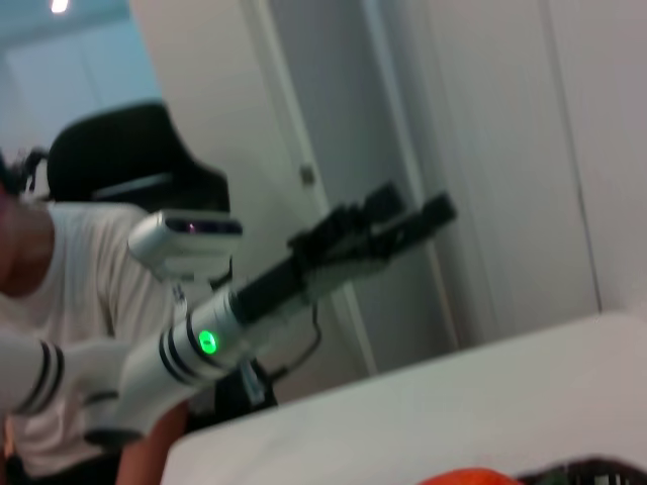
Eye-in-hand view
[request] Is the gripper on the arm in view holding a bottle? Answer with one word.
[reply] No
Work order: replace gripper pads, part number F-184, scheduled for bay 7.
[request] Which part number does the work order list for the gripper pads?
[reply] F-184
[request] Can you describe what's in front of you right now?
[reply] A white robot arm with a black two-fingered gripper reaches across the view above a white tabletop. Someone in a white shirt sits behind it on the left, near a black chair, with pale walls or panels in the background. Part of a rounded orange object and something dark show at the bottom edge.
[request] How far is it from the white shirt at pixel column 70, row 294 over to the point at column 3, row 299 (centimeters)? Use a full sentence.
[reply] The straight-line distance between the white shirt at pixel column 70, row 294 and the point at column 3, row 299 is 9.3 centimeters.
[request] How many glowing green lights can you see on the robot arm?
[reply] There is one glowing green light on the arm.
